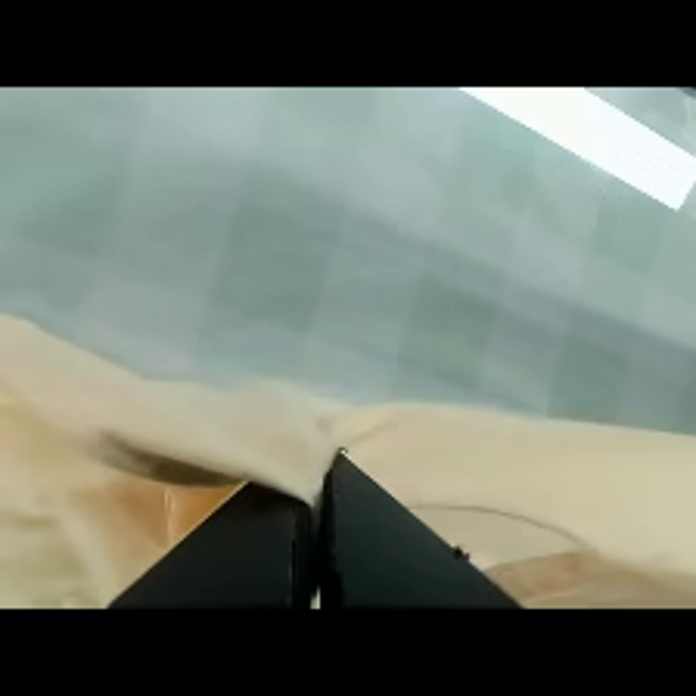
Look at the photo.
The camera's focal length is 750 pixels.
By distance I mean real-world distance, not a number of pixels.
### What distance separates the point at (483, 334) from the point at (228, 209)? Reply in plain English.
I get 4.5 inches.

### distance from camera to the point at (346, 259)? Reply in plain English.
10.9 inches, roughly.

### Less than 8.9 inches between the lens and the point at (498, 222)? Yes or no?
No.

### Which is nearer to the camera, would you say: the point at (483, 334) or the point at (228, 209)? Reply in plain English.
The point at (228, 209), it seems.

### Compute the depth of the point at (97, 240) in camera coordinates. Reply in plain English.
Somewhere near 9.5 inches.

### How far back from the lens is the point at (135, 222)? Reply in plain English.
Maybe 9.7 inches.

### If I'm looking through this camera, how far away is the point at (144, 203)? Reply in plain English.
Estimated at 9.7 inches.

